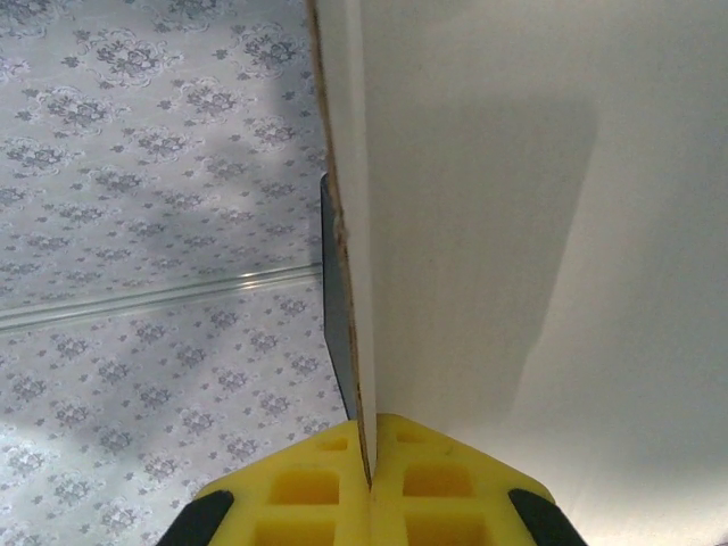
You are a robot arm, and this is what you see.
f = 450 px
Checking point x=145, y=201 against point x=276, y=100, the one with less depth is point x=276, y=100.
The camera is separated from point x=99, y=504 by 680mm.
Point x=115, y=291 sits 794mm from the camera.
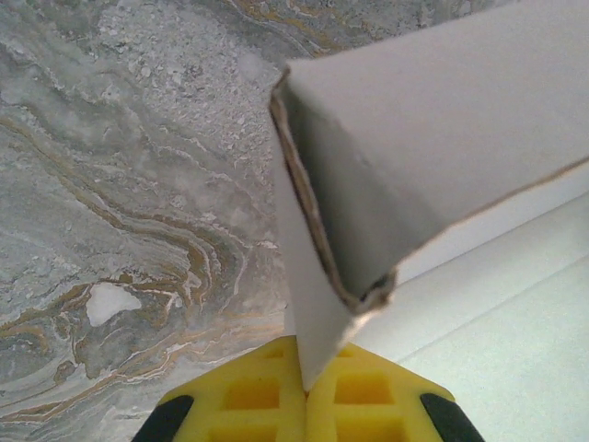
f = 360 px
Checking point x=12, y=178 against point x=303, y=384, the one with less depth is point x=303, y=384.
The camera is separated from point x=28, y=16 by 138mm.
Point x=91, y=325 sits 156mm from the camera.
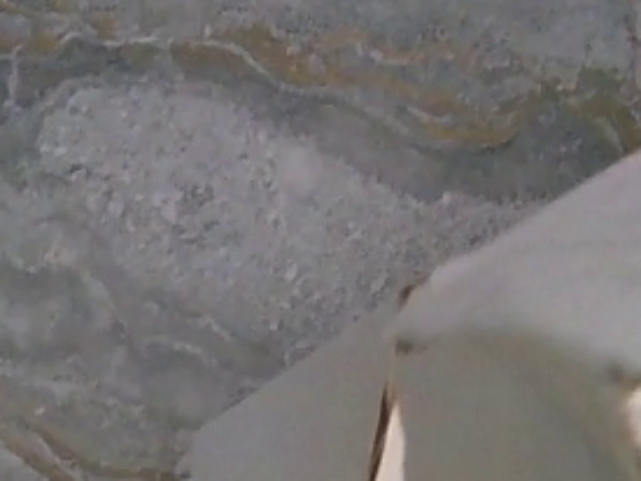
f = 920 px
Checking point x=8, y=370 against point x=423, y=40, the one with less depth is point x=8, y=370.
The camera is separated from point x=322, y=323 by 227mm.
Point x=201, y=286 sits 220mm from the camera.
